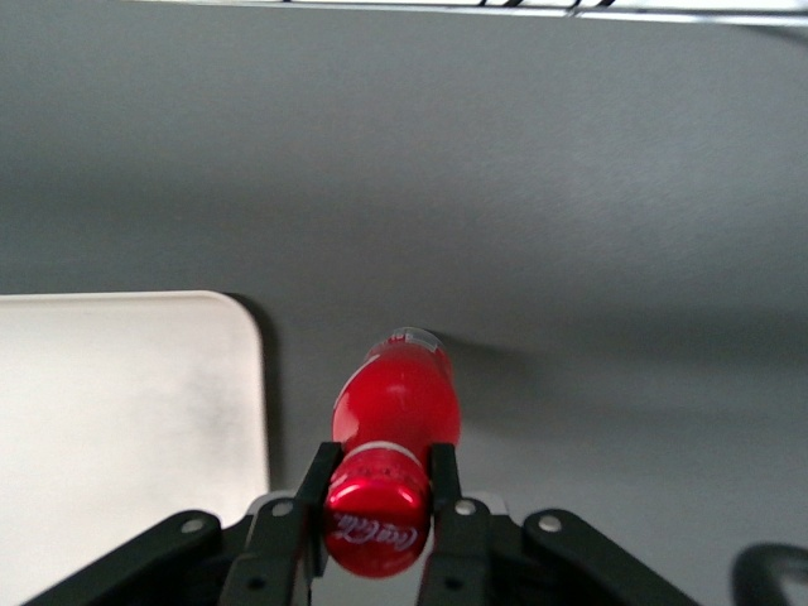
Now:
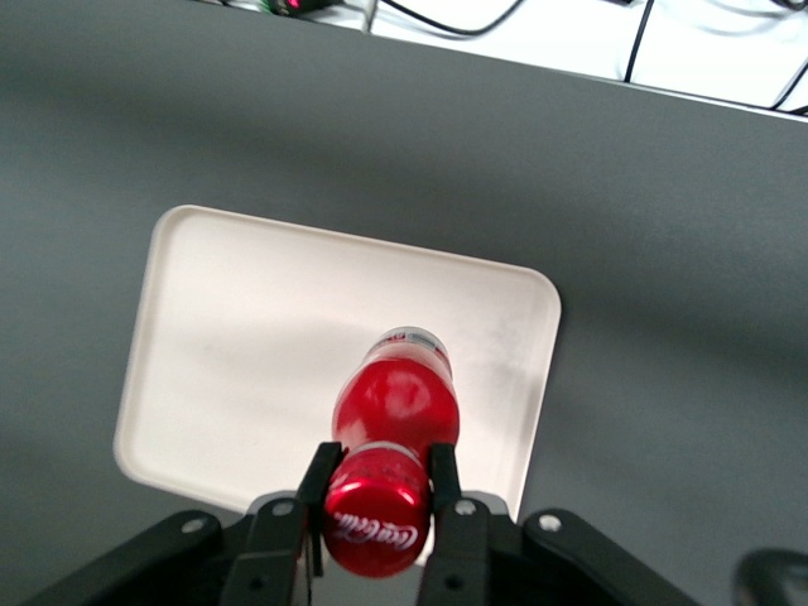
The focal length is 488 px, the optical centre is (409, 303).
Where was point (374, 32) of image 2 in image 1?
out of view
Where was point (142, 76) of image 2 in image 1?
out of view
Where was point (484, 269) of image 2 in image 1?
[149, 297]
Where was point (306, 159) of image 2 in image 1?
out of view
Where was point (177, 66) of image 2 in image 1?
out of view
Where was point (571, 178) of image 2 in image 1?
[234, 147]
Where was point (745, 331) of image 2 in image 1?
[501, 305]
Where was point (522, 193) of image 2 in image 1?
[174, 181]
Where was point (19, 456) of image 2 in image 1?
out of view
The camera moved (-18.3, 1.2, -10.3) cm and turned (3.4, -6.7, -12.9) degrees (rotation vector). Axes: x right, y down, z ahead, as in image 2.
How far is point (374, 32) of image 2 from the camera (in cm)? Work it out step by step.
Match in image 1: out of view, so can't triangulate
Depth by eye ≈ 44.2 cm
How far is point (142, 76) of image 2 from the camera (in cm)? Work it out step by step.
Match in image 1: out of view, so can't triangulate
Depth by eye ≈ 46.2 cm
